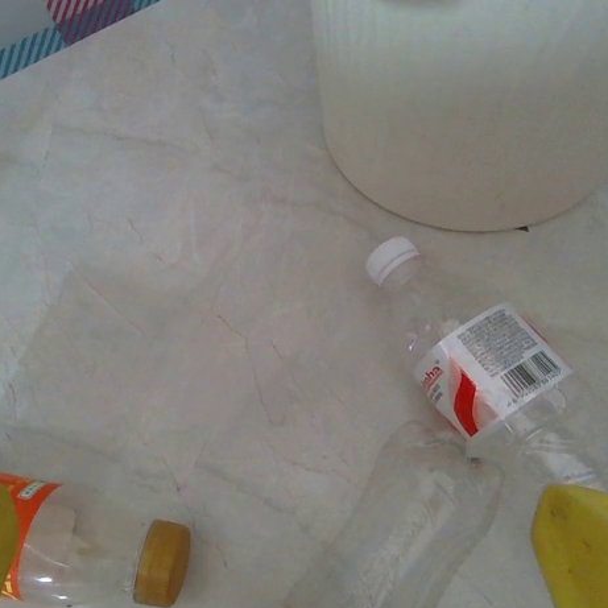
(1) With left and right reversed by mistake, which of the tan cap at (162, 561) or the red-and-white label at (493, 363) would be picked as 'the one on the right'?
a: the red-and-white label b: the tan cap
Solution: b
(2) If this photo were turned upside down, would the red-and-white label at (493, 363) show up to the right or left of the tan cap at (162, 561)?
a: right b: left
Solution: b
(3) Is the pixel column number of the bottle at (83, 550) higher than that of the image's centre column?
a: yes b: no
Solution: b
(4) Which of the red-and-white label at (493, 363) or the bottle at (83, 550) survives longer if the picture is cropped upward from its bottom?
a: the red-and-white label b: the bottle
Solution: a
